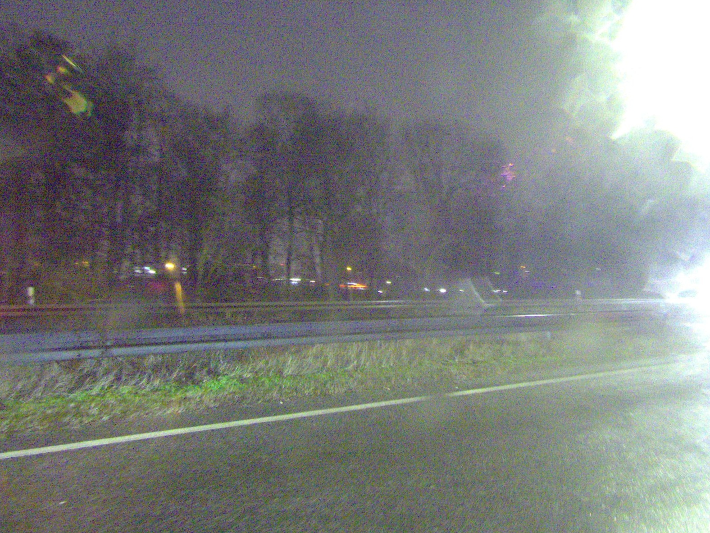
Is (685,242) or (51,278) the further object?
(685,242)

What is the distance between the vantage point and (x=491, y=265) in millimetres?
56266

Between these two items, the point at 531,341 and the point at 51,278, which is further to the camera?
the point at 51,278

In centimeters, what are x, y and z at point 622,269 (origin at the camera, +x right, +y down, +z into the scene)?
(2239, 28, 3625)

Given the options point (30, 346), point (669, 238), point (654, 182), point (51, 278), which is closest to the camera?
point (30, 346)

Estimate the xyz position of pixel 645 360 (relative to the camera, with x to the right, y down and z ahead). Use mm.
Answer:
(5136, 1589, 7650)

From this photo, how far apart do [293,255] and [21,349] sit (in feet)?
84.8

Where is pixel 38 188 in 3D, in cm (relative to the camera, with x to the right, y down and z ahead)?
(-1821, -432, 2633)

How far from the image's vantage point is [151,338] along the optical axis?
5.47 m

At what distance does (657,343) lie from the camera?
935 centimetres

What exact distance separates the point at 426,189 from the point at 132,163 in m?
22.4

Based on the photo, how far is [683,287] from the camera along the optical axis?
35966 millimetres

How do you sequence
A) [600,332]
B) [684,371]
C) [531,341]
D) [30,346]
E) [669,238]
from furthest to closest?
[669,238] > [600,332] > [531,341] > [684,371] > [30,346]

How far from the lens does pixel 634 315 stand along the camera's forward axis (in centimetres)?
981

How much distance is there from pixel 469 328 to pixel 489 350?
21.7 inches

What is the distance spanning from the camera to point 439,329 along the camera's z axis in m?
7.30

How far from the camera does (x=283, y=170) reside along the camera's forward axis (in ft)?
76.5

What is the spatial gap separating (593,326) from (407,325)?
5565 millimetres

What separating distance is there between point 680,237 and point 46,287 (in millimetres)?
39235

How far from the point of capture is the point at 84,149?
78.0 feet

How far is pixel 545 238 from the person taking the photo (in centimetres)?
5580

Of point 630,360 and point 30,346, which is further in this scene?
point 630,360

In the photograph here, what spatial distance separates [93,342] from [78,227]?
87.6 feet
